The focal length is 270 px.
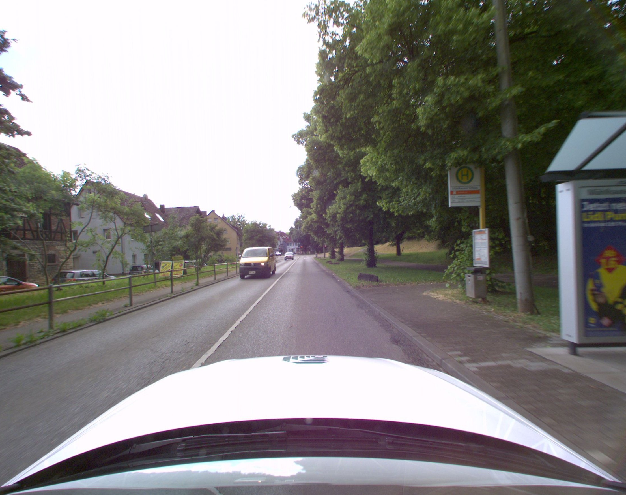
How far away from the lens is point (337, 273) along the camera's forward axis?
1667 centimetres

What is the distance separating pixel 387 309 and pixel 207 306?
5080mm

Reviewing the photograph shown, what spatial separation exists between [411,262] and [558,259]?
23946 millimetres

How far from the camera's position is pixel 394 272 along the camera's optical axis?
15.2 meters

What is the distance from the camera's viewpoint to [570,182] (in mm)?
3638

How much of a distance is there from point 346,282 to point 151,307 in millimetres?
7946

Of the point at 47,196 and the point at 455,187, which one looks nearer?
the point at 455,187

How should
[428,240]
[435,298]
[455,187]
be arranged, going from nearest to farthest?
[455,187] < [435,298] < [428,240]

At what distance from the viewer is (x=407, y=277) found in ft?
42.0

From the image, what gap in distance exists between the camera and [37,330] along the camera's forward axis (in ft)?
17.8

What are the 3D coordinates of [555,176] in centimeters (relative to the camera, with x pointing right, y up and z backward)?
(305, 88, -362)

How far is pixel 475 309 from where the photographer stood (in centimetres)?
632

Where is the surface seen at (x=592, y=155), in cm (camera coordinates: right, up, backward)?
(323, 105, -335)

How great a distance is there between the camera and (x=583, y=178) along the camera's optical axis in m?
3.66

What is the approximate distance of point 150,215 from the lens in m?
12.6

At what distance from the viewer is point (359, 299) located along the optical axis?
28.7 feet

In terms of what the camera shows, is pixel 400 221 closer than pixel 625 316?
No

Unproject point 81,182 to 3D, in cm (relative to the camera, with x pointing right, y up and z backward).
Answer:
(-919, 253, -1049)

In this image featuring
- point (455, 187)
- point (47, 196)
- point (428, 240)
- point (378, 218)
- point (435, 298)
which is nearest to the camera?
point (455, 187)

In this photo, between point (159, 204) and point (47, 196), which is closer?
point (47, 196)

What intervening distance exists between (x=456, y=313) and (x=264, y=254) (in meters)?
13.7

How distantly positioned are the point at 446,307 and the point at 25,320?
989 cm

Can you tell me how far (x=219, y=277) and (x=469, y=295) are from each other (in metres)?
14.1
